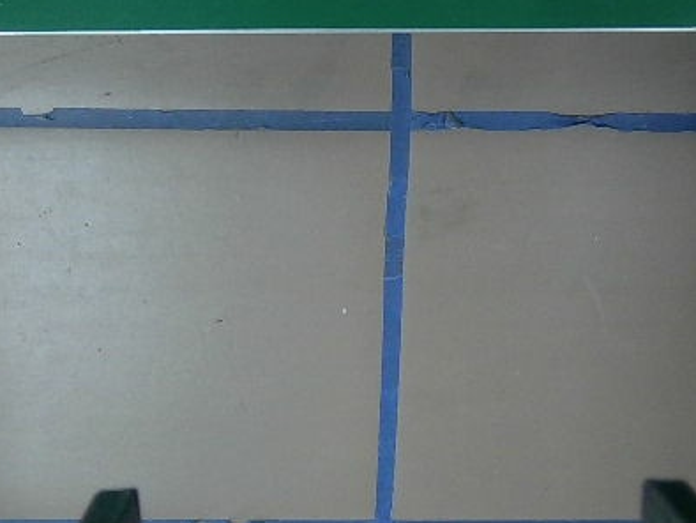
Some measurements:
As far as I can tell, the spot at pixel (536, 128) is 414 mm from the camera.
The range from the camera to the spot at pixel (343, 57) is 399 mm.
In this image, the depth of the spot at pixel (400, 294) is roughly 442 mm.
Seen from the camera, the spot at pixel (371, 398) lies at a depth of 462 mm.
In this image, the depth of the spot at pixel (189, 25) is roughly 323 mm.
